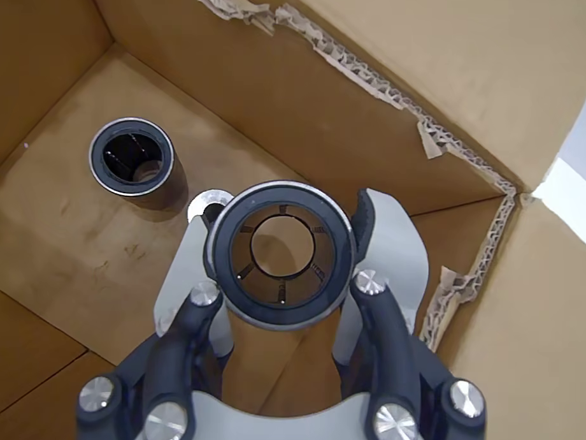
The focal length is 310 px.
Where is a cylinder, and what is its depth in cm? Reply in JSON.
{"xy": [133, 157], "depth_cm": 22.1}
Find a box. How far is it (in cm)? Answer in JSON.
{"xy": [45, 24], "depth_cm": 19.3}
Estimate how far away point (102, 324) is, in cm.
23.4
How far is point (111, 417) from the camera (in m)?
0.06
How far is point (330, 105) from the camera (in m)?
0.17
